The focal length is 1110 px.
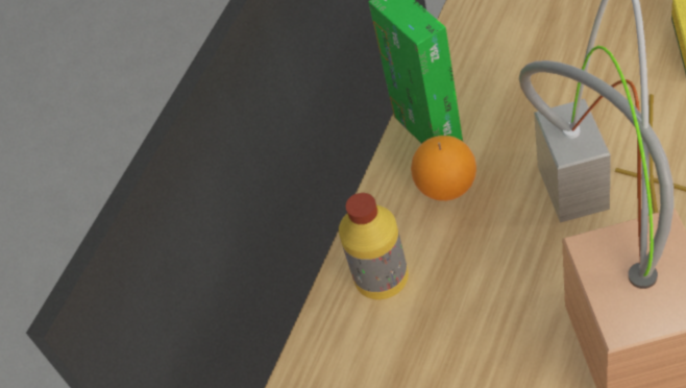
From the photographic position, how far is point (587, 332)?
3.379 ft

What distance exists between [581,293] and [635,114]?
0.178m

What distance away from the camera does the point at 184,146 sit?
117.9cm

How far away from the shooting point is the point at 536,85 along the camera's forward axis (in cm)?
131.7

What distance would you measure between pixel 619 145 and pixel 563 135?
5.14 inches

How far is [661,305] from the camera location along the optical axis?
969 millimetres

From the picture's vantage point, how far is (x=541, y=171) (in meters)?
1.221

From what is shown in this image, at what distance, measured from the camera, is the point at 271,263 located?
4.734ft

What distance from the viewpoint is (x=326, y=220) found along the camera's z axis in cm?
159.0

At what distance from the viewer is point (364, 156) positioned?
167.9 cm

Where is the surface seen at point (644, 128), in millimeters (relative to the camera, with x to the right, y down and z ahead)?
(254, -55, 930)

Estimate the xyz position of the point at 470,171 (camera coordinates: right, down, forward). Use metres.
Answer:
(0.138, -0.024, 1.201)

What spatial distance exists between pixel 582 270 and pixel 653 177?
9.57 inches

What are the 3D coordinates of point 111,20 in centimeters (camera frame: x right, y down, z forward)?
(-54.9, -41.1, 266.2)

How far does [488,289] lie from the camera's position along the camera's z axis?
3.799ft

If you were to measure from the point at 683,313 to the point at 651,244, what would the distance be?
0.072m
